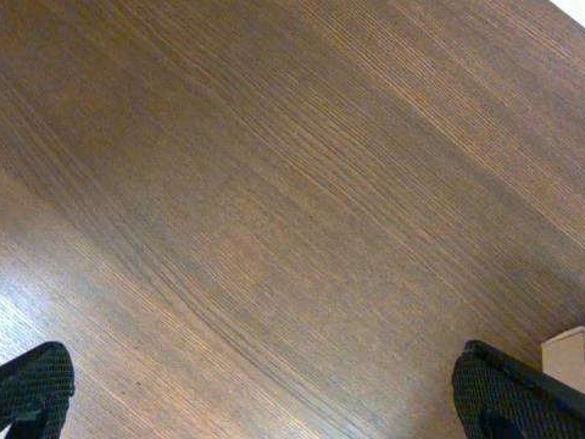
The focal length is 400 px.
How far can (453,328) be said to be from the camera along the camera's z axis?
36.1cm

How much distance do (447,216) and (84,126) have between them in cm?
34.1

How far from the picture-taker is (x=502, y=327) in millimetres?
361

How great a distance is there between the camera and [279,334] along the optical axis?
35.8 cm

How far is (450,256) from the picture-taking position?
360 mm

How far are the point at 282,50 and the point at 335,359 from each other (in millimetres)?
283

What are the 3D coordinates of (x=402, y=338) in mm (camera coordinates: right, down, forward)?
(98, 107, 360)

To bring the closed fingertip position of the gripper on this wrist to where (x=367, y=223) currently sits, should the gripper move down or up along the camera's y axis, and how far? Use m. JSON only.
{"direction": "up", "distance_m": 0.030}

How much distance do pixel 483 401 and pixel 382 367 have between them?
0.293m

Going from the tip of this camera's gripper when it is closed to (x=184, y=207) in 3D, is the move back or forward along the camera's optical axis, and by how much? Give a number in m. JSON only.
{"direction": "forward", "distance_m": 0.261}

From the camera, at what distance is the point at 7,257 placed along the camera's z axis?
354 mm

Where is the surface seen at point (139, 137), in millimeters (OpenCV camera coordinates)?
(-140, -75, 355)

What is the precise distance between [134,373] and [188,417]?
6.4 centimetres

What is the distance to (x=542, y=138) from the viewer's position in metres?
0.361

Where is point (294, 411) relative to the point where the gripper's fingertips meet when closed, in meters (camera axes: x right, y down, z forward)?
(0.007, 0.141, 0.264)

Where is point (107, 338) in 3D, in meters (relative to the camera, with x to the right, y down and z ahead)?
(-0.171, 0.110, 0.356)

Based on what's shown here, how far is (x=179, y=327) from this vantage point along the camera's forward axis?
14.04 inches

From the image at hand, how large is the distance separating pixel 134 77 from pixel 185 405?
305 mm

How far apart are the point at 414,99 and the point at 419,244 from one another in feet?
0.425

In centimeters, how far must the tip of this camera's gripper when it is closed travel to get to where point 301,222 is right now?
26.5

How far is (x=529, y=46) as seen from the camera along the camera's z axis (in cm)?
36.0

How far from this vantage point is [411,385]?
0.360m
